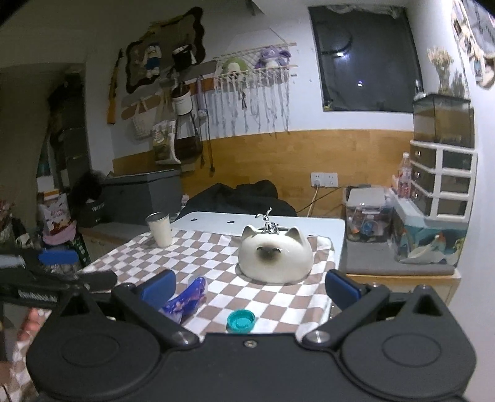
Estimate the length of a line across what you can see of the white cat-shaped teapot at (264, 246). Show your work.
Real size ≈ 17.8 cm
Endpoints: (243, 230), (305, 276)
Size in pixels = √((305 - 243)² + (276 - 230)²) = 77 px
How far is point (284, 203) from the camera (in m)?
1.277
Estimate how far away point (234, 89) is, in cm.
141.3
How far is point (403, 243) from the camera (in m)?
0.806
